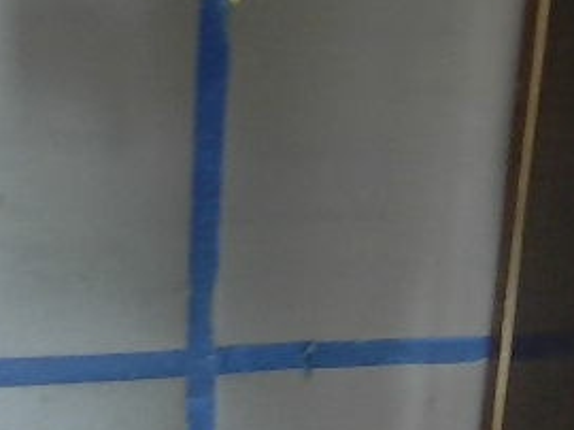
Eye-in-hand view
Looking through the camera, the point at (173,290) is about 0.326 m away.
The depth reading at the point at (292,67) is 0.312 m.
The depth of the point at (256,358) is 0.339 m.
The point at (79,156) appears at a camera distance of 0.306 m.
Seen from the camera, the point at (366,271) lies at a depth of 0.338 m.
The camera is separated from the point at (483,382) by 0.361 m.
